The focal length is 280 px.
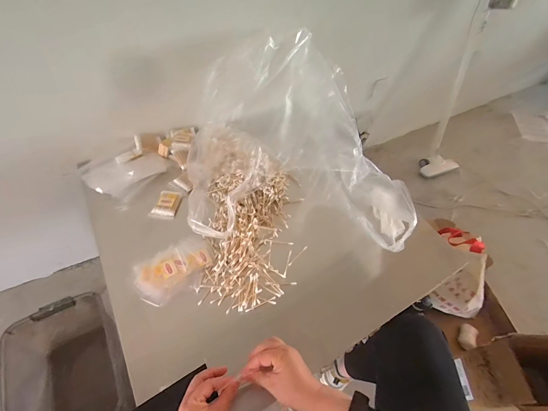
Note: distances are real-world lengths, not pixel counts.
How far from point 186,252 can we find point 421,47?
127.3 cm

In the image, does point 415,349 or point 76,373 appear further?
point 76,373

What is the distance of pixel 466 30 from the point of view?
3.796 feet

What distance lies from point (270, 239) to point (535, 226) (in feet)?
4.127

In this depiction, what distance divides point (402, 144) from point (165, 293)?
1.311 metres

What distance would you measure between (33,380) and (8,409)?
0.108 m

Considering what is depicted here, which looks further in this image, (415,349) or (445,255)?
(445,255)

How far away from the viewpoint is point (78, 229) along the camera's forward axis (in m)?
1.099

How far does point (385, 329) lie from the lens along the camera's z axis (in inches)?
23.18

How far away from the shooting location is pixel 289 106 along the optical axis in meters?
0.886

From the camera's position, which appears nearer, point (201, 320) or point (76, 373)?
point (201, 320)

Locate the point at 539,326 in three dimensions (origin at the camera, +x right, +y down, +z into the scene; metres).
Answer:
(0.974, 0.445, 1.042)

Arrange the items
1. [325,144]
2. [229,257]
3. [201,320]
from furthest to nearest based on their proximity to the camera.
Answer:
[325,144], [229,257], [201,320]

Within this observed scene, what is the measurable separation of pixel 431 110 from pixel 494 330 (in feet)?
3.169

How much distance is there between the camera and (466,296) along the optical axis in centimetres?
90.9

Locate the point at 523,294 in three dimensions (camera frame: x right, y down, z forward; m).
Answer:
(0.990, 0.354, 1.124)

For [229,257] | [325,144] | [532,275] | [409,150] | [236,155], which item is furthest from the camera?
[409,150]

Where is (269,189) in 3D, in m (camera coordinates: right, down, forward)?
(-0.011, -0.042, 0.737)

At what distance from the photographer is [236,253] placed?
65.8 cm

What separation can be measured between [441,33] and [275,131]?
0.879 metres

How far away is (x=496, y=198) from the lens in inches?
54.76

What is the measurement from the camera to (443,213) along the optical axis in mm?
1326

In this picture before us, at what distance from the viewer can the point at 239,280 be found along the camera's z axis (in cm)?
63.2
